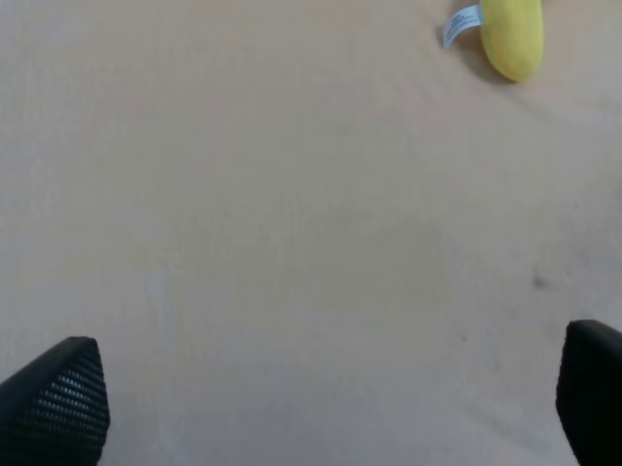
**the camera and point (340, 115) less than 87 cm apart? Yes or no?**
Yes

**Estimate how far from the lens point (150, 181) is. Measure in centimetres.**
41.8 cm

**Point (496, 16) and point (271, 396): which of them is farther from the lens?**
Point (496, 16)

